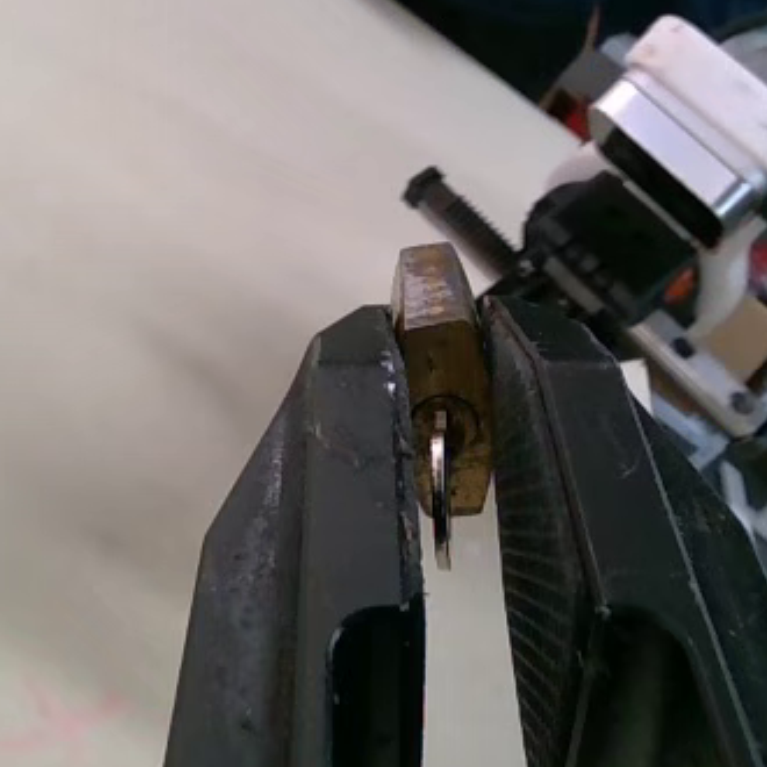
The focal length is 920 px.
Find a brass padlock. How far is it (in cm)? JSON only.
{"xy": [442, 359], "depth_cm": 9.5}
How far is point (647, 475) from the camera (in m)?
0.068
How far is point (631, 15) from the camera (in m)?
0.725
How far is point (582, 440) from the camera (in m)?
0.070
